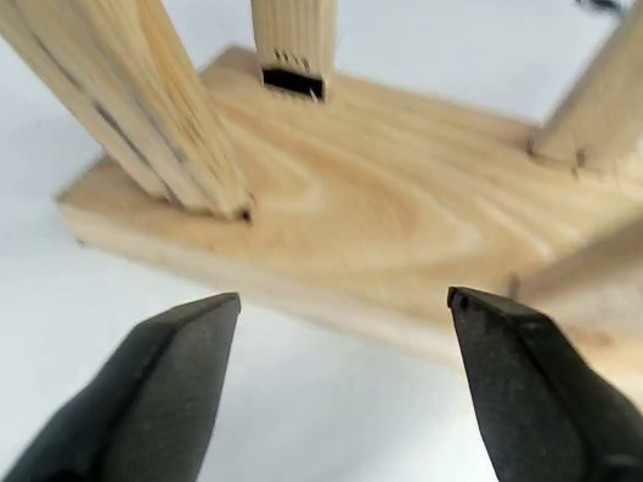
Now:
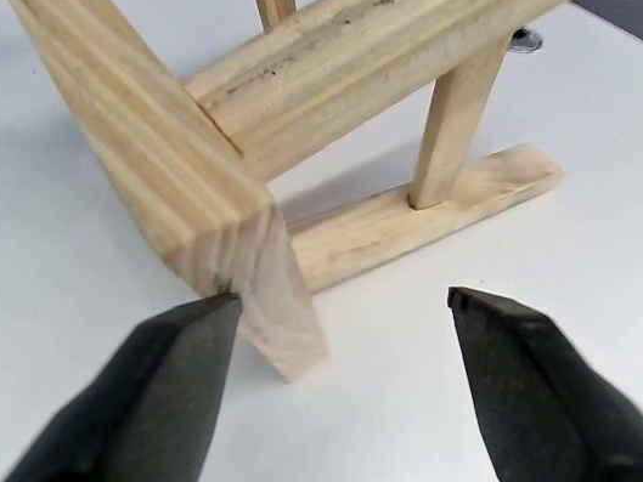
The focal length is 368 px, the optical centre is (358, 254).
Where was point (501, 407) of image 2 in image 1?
on the gripper
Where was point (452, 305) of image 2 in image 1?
on the gripper
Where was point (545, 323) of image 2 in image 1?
on the gripper
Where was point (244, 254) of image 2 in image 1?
moved
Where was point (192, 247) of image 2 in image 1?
moved
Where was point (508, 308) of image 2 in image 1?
on the gripper
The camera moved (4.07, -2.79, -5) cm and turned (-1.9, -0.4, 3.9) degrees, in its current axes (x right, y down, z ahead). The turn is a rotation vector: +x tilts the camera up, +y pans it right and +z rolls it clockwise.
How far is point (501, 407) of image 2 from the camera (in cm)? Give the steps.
Match in image 1: it moves with the camera, so can't triangulate
Depth by eye ≈ 7.4 cm
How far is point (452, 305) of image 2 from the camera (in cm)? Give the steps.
Match in image 1: it moves with the camera, so can't triangulate
Depth by eye ≈ 10.4 cm
